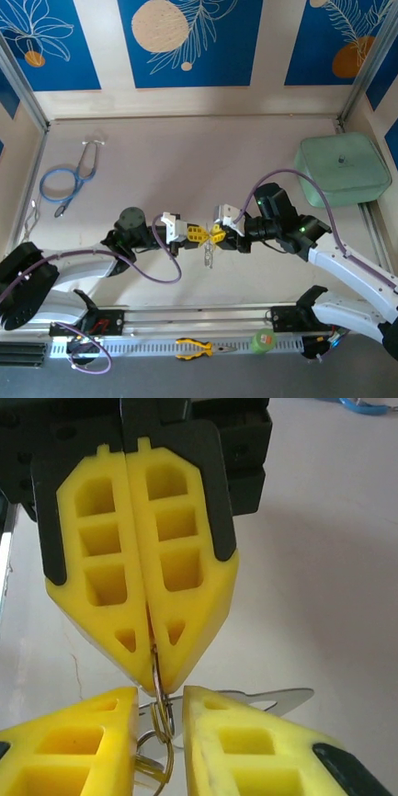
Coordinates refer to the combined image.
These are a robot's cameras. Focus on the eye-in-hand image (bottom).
Along the approach direction, how far must the gripper still advance to reach the silver key blade at (269,698)? Answer: 138 mm
Do we move right or left to line up with the silver key blade at (269,698)? Answer: right
